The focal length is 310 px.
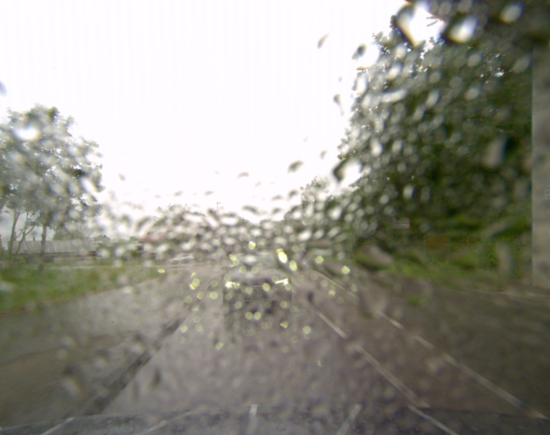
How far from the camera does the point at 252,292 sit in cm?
765

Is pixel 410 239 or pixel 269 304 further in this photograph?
pixel 410 239

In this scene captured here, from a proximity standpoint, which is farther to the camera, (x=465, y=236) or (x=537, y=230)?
(x=465, y=236)

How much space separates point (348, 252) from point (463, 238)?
11516 mm

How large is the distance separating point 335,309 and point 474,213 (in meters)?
18.1

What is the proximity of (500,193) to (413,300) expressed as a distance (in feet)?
61.8

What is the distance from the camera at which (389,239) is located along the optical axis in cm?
2373

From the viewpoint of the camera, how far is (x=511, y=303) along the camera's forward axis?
7.71 m

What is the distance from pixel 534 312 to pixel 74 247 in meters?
50.1

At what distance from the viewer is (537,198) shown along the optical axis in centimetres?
971

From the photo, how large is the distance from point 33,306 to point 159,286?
5590 millimetres

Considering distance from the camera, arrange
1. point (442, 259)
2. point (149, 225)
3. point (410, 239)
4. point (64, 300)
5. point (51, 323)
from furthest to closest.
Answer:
1. point (149, 225)
2. point (410, 239)
3. point (442, 259)
4. point (64, 300)
5. point (51, 323)

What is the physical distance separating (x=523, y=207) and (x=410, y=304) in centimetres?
1337

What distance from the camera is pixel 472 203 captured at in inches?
842

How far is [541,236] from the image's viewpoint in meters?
9.54

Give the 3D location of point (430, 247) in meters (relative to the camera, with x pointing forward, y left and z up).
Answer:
(13.58, -6.59, -1.34)

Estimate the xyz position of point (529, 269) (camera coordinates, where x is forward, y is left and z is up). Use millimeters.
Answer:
(11689, -9216, -1968)

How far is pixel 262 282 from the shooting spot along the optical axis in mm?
7434

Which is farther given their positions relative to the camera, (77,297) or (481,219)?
(481,219)

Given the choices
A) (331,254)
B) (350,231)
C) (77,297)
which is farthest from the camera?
(331,254)

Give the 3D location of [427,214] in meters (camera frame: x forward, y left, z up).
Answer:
(21.20, -9.96, 0.06)

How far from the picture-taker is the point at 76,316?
269 inches

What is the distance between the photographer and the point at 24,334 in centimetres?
538
